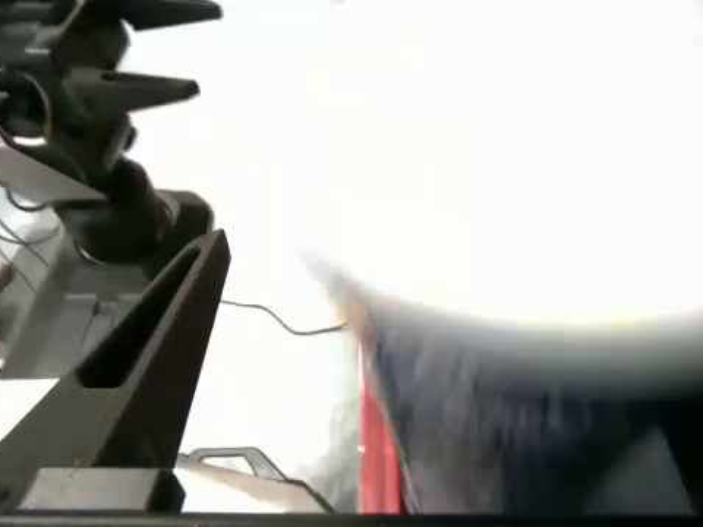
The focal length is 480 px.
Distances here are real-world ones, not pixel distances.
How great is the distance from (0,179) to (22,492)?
400mm

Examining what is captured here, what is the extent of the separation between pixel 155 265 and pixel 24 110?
169mm

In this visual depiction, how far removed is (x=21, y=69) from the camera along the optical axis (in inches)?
12.14

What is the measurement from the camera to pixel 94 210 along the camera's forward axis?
0.42 m

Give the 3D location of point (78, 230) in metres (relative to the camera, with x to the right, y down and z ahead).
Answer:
(-0.242, -0.029, 0.434)

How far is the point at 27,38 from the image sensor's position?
0.31m

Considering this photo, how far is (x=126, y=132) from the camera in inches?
16.30

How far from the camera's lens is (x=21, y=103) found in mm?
345

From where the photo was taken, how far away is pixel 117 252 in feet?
1.49

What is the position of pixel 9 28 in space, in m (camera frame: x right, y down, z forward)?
(-0.220, -0.151, 0.316)

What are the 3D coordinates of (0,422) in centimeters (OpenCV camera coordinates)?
(-27.7, 12.6, 38.9)

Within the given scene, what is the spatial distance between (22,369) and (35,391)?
0.03 m

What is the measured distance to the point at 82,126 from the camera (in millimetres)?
357

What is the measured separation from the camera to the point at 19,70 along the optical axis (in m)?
0.32

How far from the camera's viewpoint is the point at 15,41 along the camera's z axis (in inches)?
12.31
